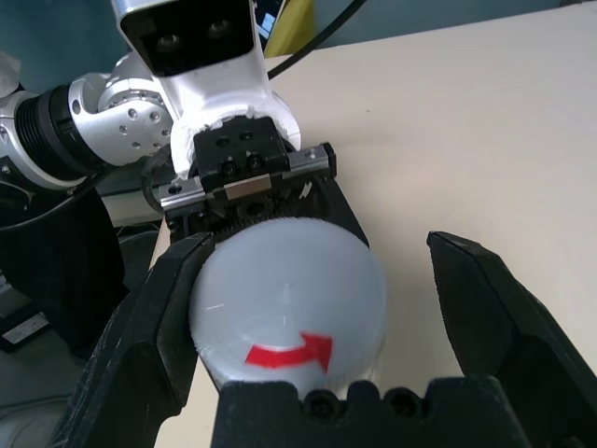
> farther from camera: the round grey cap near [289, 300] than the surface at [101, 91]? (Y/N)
N
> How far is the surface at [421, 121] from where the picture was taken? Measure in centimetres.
41.0 centimetres
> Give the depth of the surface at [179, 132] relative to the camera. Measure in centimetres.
17.9 centimetres
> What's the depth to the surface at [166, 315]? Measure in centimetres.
7.9 centimetres
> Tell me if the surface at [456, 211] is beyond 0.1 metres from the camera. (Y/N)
Y
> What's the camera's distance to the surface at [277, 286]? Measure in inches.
3.7 inches
